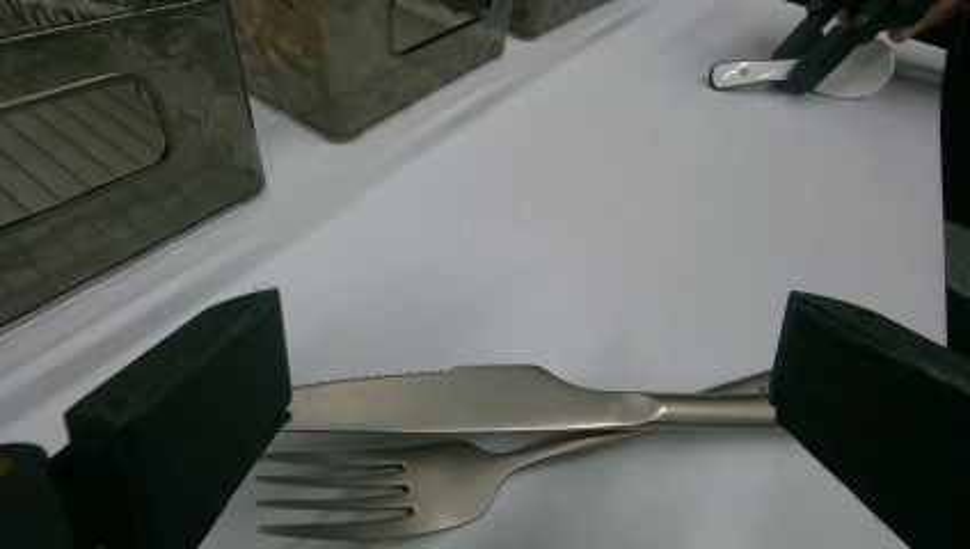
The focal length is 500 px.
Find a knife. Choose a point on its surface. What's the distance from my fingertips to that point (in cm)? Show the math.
Where the fingertips would meet: pixel (527, 307), depth ~ 11.4 cm
Knife: pixel (499, 396), depth ~ 14.1 cm
Ahead = object depth - fingertip depth = 14.1 - 11.4 = 2.7 cm
Right of the fingertips ~ -0.5 cm
Down from the fingertips ~ 2.7 cm
Distance = sqrt(ahead**2 + right**2 + down**2) = sqrt(2.7**2 + (-0.5)**2 + 2.7**2) = 3.9 cm
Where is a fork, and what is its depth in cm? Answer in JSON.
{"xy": [447, 474], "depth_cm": 13.9}
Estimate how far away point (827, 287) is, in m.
0.22
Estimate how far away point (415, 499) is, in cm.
13.4
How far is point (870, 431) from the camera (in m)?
0.07
